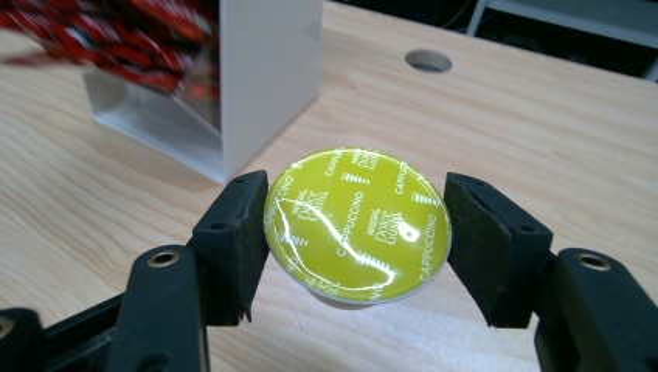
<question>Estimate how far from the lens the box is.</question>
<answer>26.8 cm</answer>
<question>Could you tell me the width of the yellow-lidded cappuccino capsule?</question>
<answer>4.8 cm</answer>
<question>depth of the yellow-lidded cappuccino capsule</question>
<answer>8.7 cm</answer>
